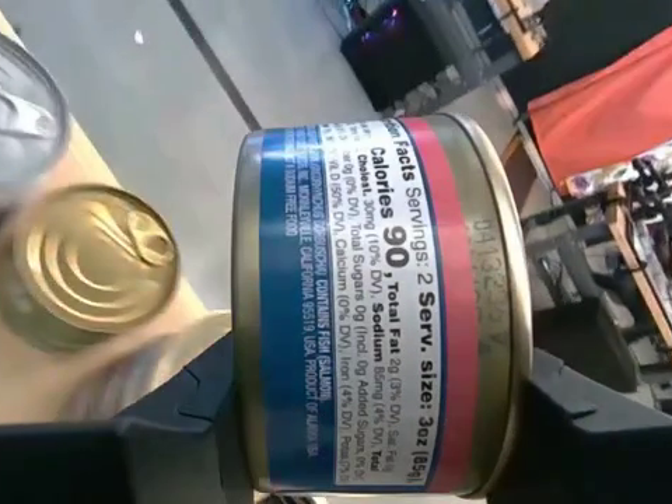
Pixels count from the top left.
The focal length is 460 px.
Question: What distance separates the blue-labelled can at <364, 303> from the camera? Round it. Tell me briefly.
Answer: Approximately 7 cm.

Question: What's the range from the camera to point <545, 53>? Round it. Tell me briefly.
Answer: The depth is 381 cm.

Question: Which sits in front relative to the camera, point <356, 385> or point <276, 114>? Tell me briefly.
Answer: Point <356, 385>, by the look of it.

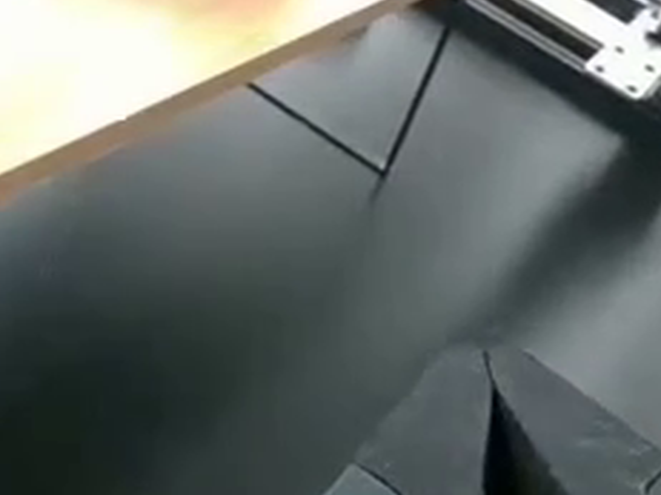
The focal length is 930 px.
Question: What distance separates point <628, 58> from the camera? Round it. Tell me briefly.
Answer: Approximately 76 cm.

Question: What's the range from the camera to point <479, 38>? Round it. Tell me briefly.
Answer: The depth is 74 cm.

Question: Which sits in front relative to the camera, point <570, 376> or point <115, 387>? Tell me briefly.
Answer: Point <115, 387>, by the look of it.

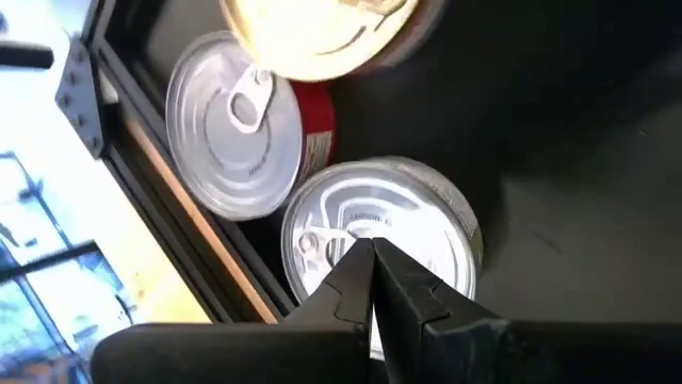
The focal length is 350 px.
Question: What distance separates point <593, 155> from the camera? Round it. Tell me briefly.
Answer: Approximately 12 cm.

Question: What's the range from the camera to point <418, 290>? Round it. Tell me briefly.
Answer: The depth is 7 cm.

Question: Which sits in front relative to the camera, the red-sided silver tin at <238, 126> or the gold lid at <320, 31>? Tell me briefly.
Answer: The gold lid, by the look of it.

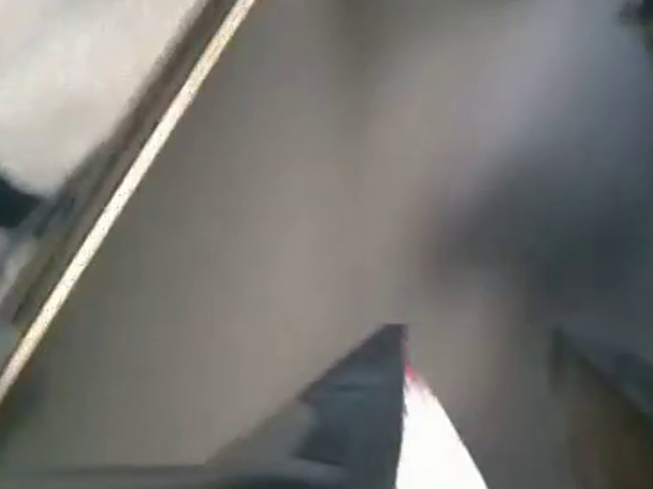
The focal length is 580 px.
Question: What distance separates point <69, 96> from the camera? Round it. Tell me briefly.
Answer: Approximately 142 cm.

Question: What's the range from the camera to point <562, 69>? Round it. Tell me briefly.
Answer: The depth is 35 cm.

